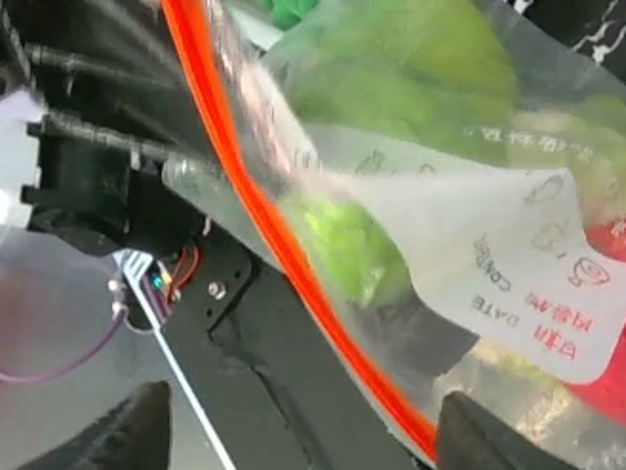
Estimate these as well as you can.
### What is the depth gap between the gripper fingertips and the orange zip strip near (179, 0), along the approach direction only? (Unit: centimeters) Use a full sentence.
The along-axis distance from the fingertips to the orange zip strip near (179, 0) works out to 7.9 cm.

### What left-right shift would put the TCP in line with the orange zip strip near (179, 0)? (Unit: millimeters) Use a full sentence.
With respect to the gripper tips, the lateral displacement of the orange zip strip near (179, 0) is 26 mm to the left.

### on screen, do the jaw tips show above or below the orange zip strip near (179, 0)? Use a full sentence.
In the photo, the jaw tips are below the orange zip strip near (179, 0).

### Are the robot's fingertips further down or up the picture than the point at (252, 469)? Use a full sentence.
In the picture, the robot's fingertips appear further up.

